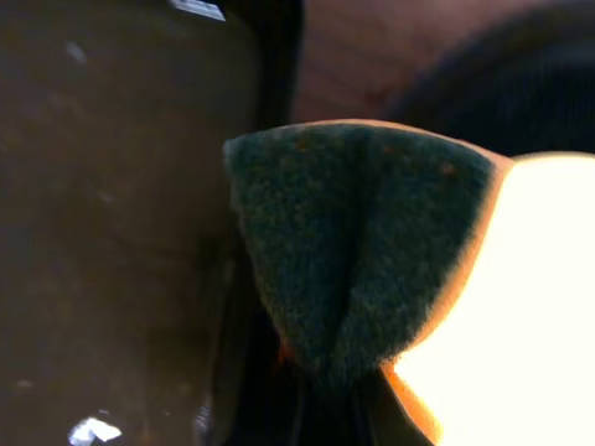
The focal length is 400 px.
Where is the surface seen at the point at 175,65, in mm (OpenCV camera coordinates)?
(-38, -50, 129)

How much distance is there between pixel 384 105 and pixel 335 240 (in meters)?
0.077

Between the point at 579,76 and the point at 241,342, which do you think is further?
the point at 579,76

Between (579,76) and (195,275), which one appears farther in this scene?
(579,76)

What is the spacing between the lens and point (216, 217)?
0.128 meters

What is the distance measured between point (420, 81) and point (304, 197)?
87mm

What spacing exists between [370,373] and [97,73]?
116mm

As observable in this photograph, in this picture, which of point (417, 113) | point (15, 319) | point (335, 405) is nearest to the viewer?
point (335, 405)

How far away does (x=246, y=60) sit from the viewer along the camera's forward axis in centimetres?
13.2

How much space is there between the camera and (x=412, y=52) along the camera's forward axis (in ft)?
0.470

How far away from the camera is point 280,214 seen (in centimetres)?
8.2

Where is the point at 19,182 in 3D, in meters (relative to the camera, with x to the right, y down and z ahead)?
(-0.080, -0.012, 0.122)

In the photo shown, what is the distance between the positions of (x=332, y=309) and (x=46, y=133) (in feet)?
0.333

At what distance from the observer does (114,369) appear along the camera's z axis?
0.122m

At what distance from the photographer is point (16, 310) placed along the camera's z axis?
0.394ft

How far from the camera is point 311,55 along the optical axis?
0.138 m

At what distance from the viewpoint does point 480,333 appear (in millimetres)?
121
